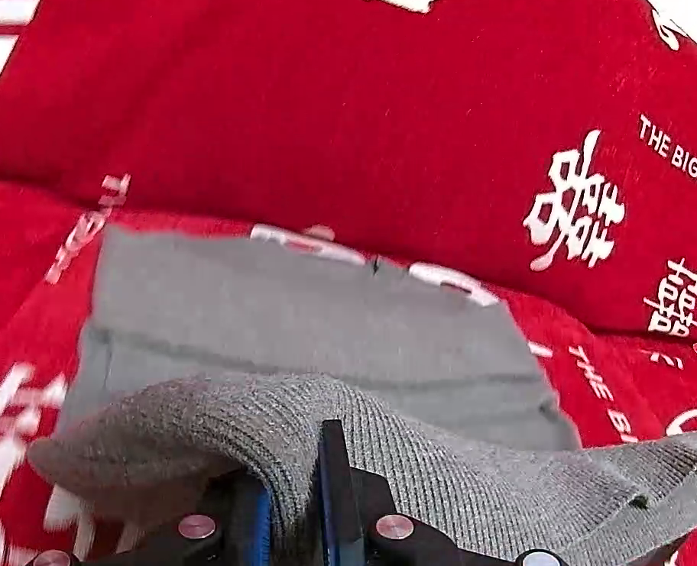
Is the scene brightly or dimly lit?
The scene is brightly lit.
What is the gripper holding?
Grey ribbed knit fabric
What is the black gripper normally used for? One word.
Grasping
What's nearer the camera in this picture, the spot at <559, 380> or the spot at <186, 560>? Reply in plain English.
The spot at <186, 560> is closer.
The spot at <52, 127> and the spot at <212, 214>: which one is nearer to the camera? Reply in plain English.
Closer: the spot at <52, 127>
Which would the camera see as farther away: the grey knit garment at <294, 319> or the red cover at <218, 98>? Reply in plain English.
The farther one is the red cover.
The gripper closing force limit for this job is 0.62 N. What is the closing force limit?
The closing force limit is 0.62 N.
